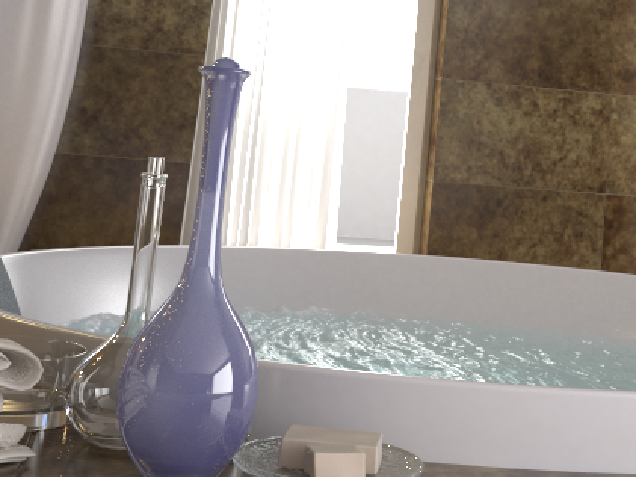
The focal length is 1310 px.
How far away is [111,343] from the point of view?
150 centimetres

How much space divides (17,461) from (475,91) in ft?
11.0

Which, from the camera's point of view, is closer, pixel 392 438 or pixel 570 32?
pixel 392 438

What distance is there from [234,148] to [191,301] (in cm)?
311

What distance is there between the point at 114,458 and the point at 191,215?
300cm

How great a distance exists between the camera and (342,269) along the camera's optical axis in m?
3.18

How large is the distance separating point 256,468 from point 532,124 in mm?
3417

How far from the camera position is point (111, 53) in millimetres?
4426

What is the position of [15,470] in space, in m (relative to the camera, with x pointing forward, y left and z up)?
(1.40, 0.28, -0.21)

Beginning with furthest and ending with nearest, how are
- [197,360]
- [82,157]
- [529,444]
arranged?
[82,157]
[529,444]
[197,360]

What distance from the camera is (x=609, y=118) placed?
4.66 m

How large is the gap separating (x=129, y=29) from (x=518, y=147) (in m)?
1.40

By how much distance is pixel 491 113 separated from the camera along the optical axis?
4605 mm

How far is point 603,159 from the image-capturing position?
15.3 ft

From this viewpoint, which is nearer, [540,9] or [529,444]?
[529,444]

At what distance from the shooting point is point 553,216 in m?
4.66

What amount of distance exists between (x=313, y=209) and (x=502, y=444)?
10.1 ft

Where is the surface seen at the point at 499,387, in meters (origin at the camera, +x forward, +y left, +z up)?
(1.51, -0.20, -0.16)

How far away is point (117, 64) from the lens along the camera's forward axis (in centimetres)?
443

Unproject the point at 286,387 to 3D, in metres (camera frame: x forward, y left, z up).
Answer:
(1.56, 0.03, -0.16)

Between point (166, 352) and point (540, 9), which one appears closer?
point (166, 352)

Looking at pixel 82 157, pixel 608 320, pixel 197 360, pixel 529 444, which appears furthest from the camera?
pixel 82 157

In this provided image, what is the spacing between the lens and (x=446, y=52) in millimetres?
4567
